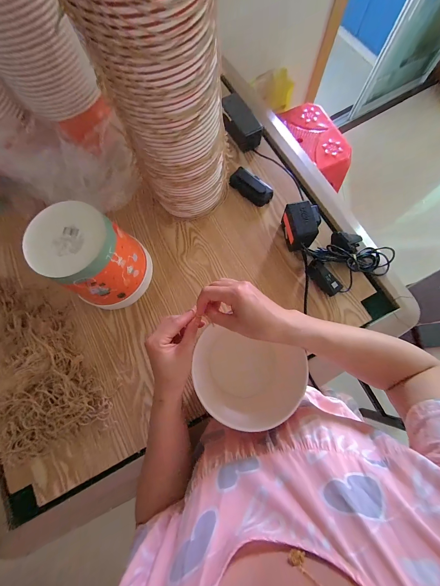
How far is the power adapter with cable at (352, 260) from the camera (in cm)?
46.4
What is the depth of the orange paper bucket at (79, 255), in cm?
41.6
